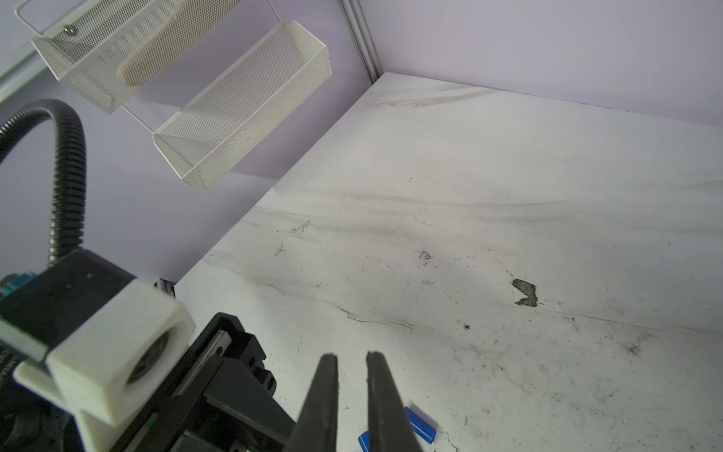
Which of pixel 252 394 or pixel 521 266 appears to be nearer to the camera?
pixel 252 394

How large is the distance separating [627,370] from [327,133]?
0.606 metres

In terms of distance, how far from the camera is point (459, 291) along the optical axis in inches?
13.49

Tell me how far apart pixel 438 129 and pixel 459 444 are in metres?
0.427

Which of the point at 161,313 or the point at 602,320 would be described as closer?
the point at 161,313

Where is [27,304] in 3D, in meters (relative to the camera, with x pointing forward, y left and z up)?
(0.080, 0.102, -0.022)

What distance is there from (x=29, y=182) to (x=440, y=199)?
67.5 centimetres

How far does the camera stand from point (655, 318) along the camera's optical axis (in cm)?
26.1

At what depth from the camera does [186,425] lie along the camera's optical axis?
5.08 inches

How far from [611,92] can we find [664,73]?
0.052 metres

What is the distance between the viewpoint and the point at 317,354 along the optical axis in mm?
379

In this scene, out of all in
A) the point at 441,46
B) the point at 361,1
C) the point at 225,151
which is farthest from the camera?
the point at 361,1

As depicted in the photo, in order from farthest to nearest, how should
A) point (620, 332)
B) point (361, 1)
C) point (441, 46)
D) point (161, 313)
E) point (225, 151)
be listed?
point (361, 1), point (441, 46), point (225, 151), point (620, 332), point (161, 313)

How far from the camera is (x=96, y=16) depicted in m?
0.375

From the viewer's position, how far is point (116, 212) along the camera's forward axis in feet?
1.691

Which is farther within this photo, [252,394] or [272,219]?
[272,219]

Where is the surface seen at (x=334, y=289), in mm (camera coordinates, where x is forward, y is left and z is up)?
(421, 42, -90)

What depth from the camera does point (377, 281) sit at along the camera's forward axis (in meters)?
0.396

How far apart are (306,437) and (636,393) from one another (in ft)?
1.026

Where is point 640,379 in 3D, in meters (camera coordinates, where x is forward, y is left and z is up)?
(0.247, -0.234, -0.120)

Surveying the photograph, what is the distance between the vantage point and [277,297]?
0.460m

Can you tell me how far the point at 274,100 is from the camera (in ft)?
1.460

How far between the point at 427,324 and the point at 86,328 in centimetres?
31.5
